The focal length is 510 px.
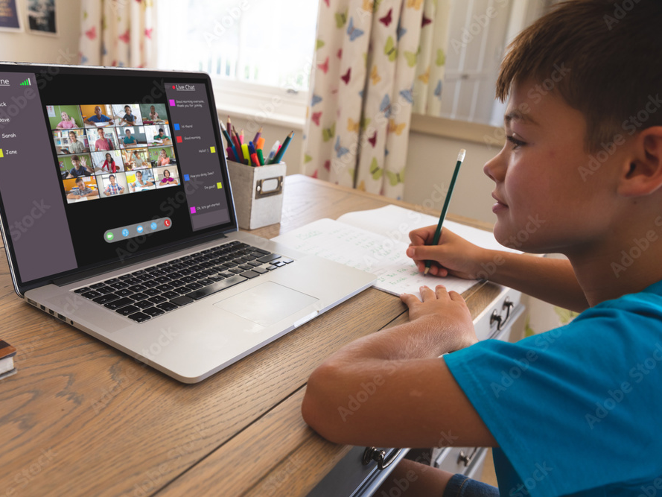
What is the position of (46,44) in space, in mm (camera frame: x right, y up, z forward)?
(-1406, 1008, 2488)

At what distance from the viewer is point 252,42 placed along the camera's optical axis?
8.58ft

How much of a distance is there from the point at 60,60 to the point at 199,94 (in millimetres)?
2235

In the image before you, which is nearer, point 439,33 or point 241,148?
point 241,148

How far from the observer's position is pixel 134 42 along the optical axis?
2.53 meters

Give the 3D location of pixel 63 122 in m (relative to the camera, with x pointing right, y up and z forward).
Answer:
(-0.35, 0.16, 0.66)

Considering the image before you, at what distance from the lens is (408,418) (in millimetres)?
471

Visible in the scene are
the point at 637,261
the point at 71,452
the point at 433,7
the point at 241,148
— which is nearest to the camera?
the point at 71,452

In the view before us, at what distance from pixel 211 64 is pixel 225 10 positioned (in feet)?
0.98

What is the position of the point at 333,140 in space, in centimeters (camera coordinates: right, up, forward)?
(1, 45, 210)

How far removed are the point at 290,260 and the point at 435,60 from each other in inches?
54.0

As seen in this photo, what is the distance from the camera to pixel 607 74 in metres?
0.52

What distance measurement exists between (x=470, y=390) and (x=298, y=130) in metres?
2.04

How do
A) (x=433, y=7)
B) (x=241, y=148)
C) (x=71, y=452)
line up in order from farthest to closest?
(x=433, y=7) > (x=241, y=148) > (x=71, y=452)

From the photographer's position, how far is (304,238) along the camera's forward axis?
3.17 ft

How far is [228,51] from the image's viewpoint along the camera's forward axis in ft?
8.90

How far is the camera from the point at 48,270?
640 mm

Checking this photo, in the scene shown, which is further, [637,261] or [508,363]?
[637,261]

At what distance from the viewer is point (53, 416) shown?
0.45 m

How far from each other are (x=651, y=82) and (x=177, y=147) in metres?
0.64

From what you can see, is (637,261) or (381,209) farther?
(381,209)

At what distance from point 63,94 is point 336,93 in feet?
4.91

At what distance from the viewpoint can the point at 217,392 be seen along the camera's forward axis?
512mm
